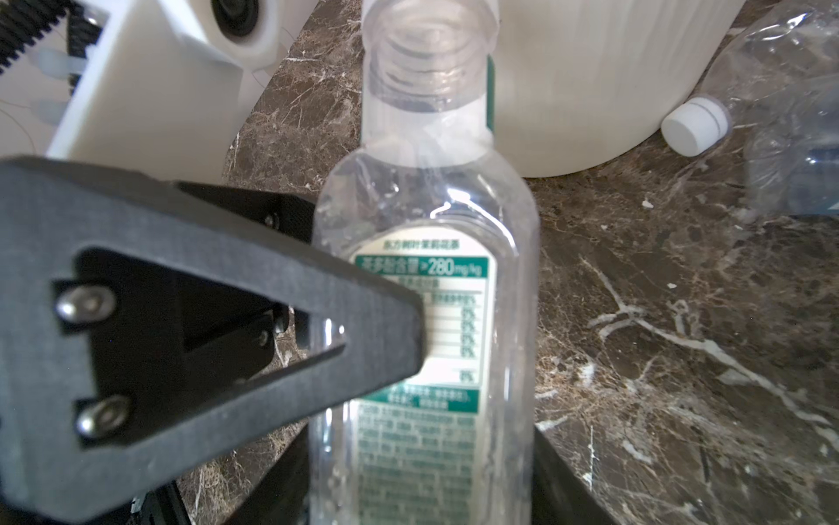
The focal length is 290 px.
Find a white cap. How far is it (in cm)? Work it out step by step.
Position in the image: (695, 120)
Edge pixels: (681, 105), (711, 146)
Span in pixels = sqrt((711 - 681)^2 + (146 - 105)^2) = 51 px
Physical span: about 3.2 cm
Distance from the camera = focal length * physical span / span in pixels = 290 * 3.2 / 51 = 18.2 cm
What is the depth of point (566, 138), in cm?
19.9
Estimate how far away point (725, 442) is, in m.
0.164
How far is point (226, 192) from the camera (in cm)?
10.4
